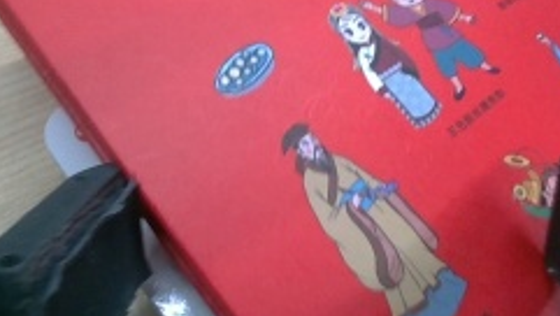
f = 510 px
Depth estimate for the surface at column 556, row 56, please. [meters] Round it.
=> ~0.12 m
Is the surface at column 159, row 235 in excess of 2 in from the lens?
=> Yes
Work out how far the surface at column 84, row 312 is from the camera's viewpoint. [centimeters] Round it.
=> ~7 cm
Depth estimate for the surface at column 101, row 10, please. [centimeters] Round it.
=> ~10 cm
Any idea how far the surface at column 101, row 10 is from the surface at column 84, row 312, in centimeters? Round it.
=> ~6 cm
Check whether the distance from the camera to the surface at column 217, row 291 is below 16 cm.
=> Yes
